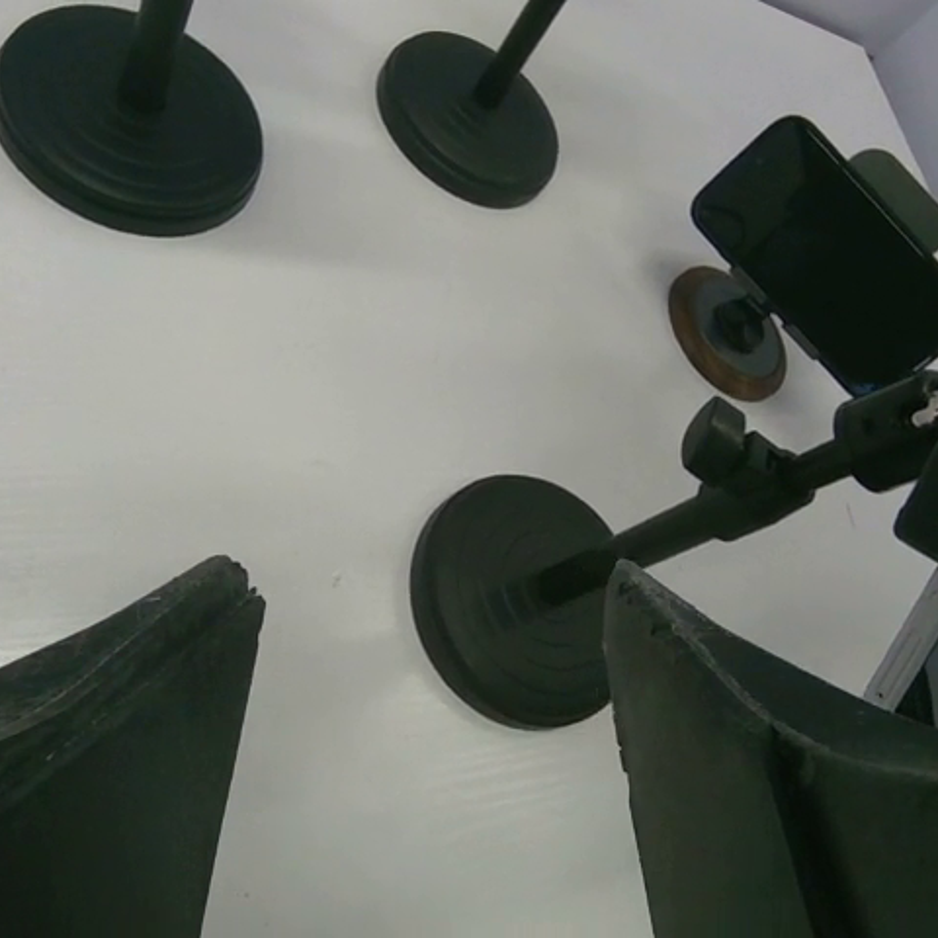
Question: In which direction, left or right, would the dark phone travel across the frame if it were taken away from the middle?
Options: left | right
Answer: right

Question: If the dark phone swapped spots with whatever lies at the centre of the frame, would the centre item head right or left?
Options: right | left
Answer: right

